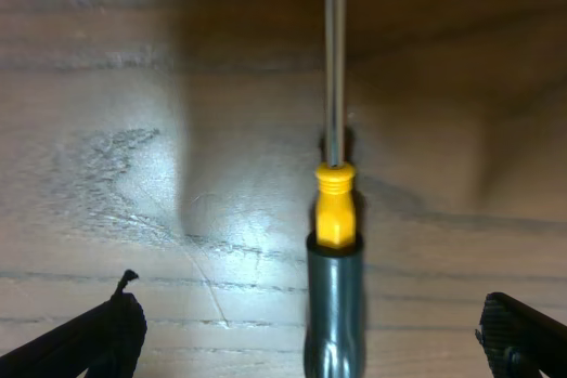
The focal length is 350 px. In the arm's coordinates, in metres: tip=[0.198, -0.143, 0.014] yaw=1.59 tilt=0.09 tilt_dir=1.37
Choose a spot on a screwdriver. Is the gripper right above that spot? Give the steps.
Screwdriver: at (335, 341)
Going straight down, the gripper lands at: (304, 284)
Gap right in the picture ≈ 0.010 m
Gap up in the picture ≈ -0.022 m
Picture right, in the arm's axes = (cos(yaw), sin(yaw)) = (cos(1.59), sin(1.59)) = (-0.019, 1.000)
Picture up, in the arm's axes = (-sin(yaw), cos(yaw)) = (-1.000, -0.019)
Move = gap right · picture right + gap up · picture up = 0.010 · (-0.019, 1.000) + (-0.022) · (-1.000, -0.019) = (0.022, 0.010) m
New position = tip + move = (0.198, -0.143) + (0.022, 0.010) = (0.220, -0.133) m
Length of the move = √(0.022² + 0.010²) = 0.024 m
Lined up (within 0.02 m)? 0.024 ≥ 0.02, so no
